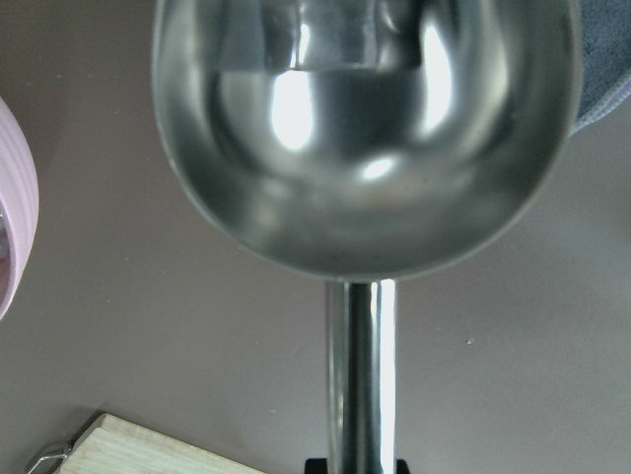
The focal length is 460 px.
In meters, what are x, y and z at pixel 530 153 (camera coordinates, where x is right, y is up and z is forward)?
(0.101, 0.039, 0.216)

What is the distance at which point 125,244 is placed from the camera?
32.8cm

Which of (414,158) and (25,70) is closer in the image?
(414,158)

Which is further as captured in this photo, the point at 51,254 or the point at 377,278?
the point at 51,254

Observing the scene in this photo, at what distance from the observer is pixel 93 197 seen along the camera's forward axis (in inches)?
12.08

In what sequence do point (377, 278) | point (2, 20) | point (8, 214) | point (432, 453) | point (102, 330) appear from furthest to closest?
point (432, 453) > point (102, 330) > point (2, 20) > point (8, 214) > point (377, 278)

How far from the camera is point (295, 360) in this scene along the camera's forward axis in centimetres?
40.4

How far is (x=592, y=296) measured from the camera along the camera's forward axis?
1.253ft

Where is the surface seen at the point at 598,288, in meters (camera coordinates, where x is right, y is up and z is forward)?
(0.234, -0.044, 0.378)

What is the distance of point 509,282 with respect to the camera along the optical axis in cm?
36.8

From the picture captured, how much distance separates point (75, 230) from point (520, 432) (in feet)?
1.54

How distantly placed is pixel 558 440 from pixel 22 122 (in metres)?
0.57

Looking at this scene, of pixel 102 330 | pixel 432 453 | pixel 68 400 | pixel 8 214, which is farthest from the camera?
pixel 432 453

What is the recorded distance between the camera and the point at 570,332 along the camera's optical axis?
1.325 ft

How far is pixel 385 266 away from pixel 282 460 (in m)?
0.43

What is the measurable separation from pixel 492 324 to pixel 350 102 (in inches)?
13.01

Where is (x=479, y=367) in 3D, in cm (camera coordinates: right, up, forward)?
(15.1, -12.3, 42.3)

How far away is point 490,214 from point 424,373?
0.30m

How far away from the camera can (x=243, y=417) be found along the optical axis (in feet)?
1.45

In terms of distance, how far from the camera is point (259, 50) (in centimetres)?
11.6

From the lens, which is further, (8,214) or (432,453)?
(432,453)

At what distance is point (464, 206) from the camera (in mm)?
133

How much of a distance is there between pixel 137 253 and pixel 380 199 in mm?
261
